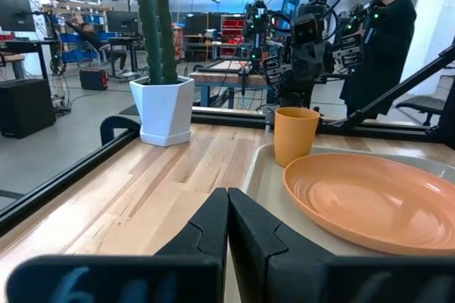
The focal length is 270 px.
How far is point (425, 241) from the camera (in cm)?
32.1
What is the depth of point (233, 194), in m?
0.098
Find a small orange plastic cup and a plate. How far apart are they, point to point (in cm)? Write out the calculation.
Small orange plastic cup: pixel (297, 119), depth ≈ 46.5 cm
Plate: pixel (377, 201), depth ≈ 40.8 cm
Offset in the image plane ≈ 16.6 cm
Depth offset = 46.5 - 40.8 = 5.7 cm
Total distance = √(offset in the image plane² + depth offset²) = √(16.6² + 5.7²) = 17.6 cm
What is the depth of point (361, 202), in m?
0.407
